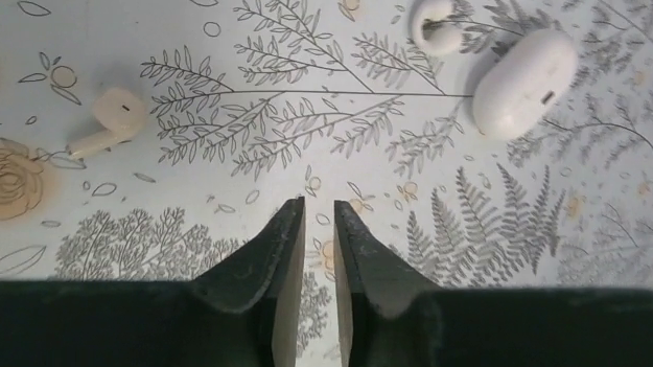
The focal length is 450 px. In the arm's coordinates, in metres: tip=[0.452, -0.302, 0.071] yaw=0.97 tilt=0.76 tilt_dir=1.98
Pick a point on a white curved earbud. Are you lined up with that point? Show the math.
White curved earbud: pixel (434, 9)
Going straight down, the gripper lands at: (261, 167)
Offset right in the picture ≈ 0.083 m
Offset up in the picture ≈ 0.069 m
Picture right, in the arm's axes = (cos(yaw), sin(yaw)) = (cos(0.97), sin(0.97)) = (0.565, 0.825)
Picture up, in the arm's axes = (-sin(yaw), cos(yaw)) = (-0.825, 0.565)
Move = offset right × picture right + offset up × picture up = 0.083 × (0.565, 0.825) + 0.069 × (-0.825, 0.565) = (-0.010, 0.107) m
New position = tip + move = (0.452, -0.302) + (-0.010, 0.107) = (0.442, -0.195) m
Length of the move = √((-0.010)² + 0.107²) = 0.107 m
Lined up (within 0.02 m)? 0.107 ≥ 0.02, so no
